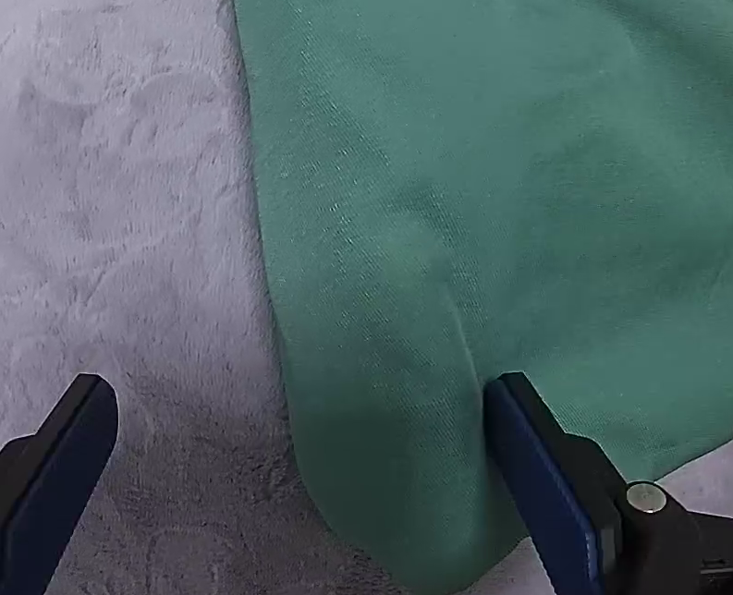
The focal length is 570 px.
Let me know the depth of the green garment located at column 526, row 79.
=> 0.132 m.
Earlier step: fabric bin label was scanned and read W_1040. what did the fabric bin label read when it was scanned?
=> The bin label read W_1040.
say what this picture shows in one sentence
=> A gripper's two dark jaws are over a piece of fabric lying on a soft plush surface.
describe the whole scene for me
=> A smooth green cloth covers most of the upper and right side of the view, with a rounded corner towards the bottom. It lies on a greyish-lilac plush surface with a soft embossed texture. Two dark gripper jaws with blue inner pads come in from the lower left and lower right, the right one against the green cloth.
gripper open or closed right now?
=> Open, jaws wide apart
